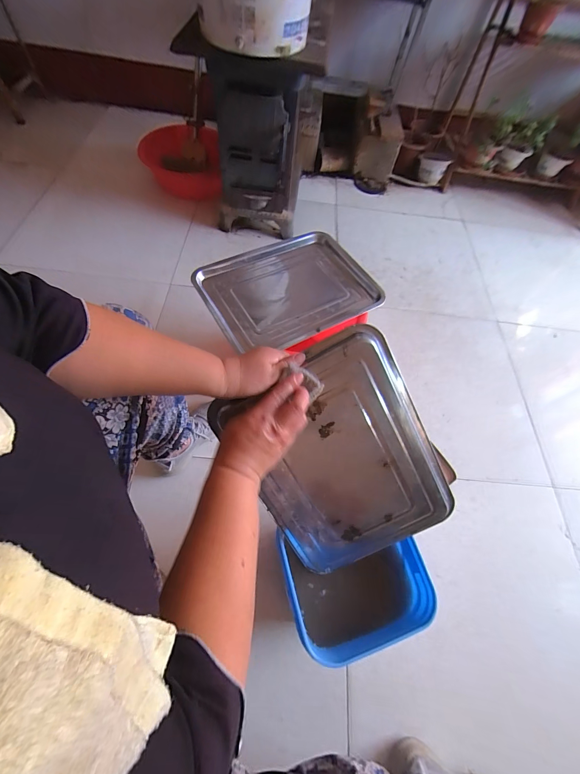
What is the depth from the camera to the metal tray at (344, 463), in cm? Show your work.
Opposite edges: (312, 346), (405, 539)
Actual size across the line of sight ≈ 33.8 cm
Apparent size = √((405 - 312)² + (539 - 346)²) = 214 px
Focal length ≈ 310 px
Distance = focal length · actual size / apparent size = 310 · 33.8 / 214 = 49.0 cm
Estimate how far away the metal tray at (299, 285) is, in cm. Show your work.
Opposite edges: (217, 325), (356, 261)
Actual size across the line of sight ≈ 36.3 cm
Apparent size = √((356 - 217)² + (325 - 261)²) = 153 px
Distance = focal length · actual size / apparent size = 310 · 36.3 / 153 = 73.5 cm
